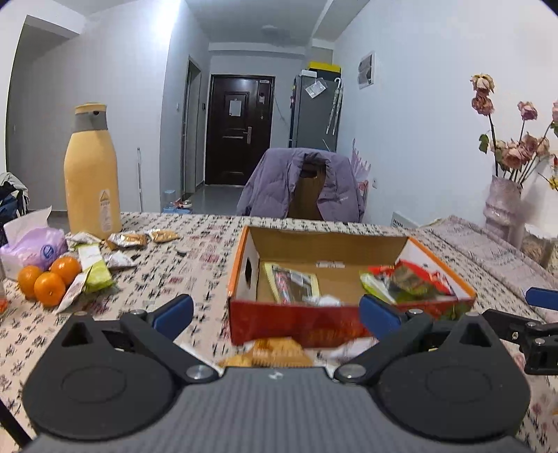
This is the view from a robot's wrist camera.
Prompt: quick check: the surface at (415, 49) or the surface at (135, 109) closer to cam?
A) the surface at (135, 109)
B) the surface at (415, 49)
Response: B

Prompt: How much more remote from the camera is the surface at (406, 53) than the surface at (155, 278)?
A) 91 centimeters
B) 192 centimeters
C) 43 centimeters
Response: A

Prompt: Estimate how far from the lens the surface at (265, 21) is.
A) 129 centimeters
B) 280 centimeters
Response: B

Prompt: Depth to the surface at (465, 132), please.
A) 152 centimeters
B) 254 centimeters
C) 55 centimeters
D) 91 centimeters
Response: D

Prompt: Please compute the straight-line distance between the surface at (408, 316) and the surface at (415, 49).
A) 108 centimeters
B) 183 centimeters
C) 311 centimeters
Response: B

